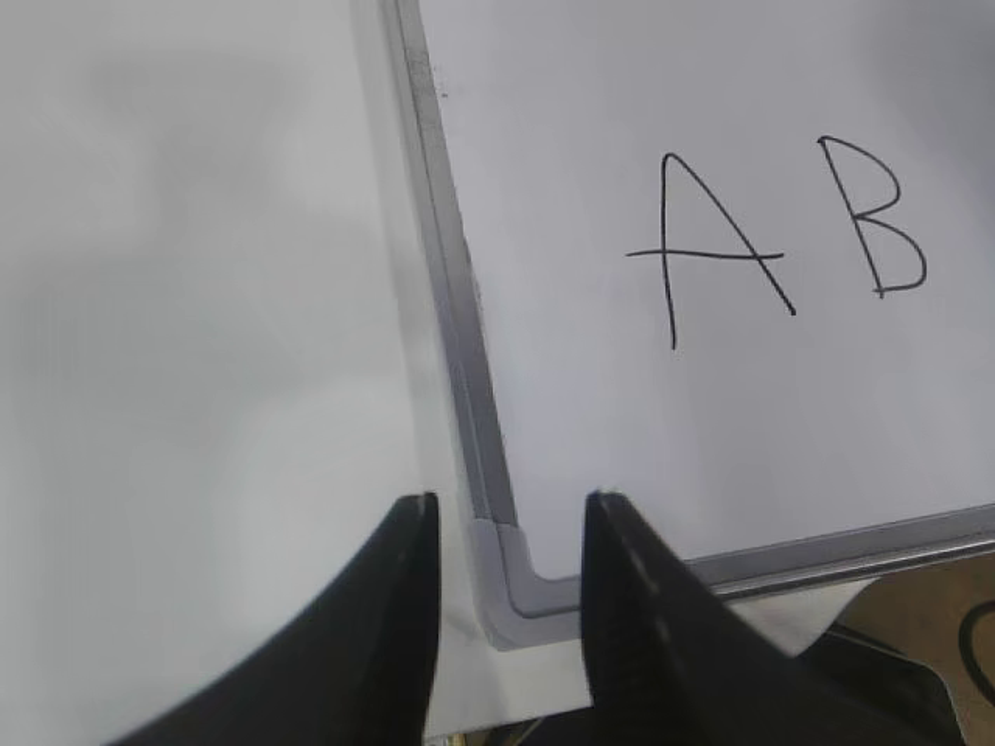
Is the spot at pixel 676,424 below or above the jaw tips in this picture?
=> In the picture, the spot at pixel 676,424 is above the jaw tips.
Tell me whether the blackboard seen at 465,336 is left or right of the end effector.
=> Left!
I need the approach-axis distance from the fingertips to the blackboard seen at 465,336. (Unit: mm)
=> Looks like 201 millimetres.
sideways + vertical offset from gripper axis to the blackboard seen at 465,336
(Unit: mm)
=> It's 17 millimetres left and 35 millimetres down.
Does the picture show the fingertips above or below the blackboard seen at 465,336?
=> The fingertips appear below the blackboard seen at 465,336 in the picture.
